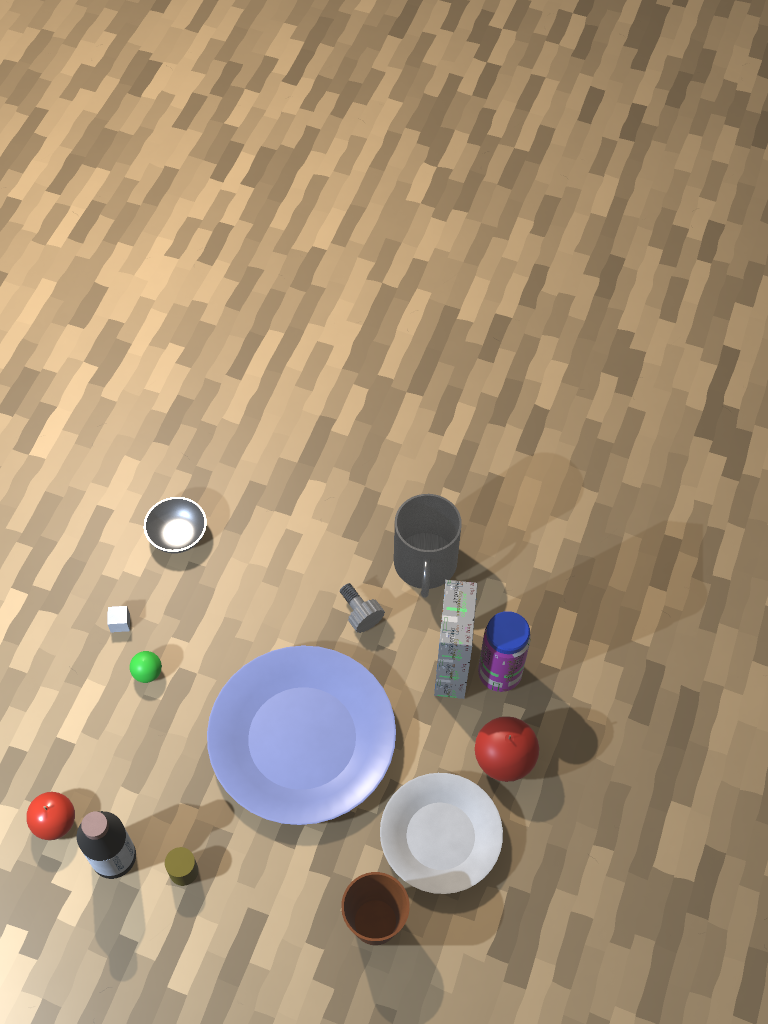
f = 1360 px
Seen from the camera, the cylinder at [181, 866] lies at a depth of 1.68 m.
The estimated depth of the cup at [375, 907] from the camera is 1.69 m.
Seen from the camera, the bolt at [361, 609] lies at a depth of 1.85 m.
Depth comparison of the box at [455, 638] and the spot at [735, 36]: the farther is the spot at [735, 36].
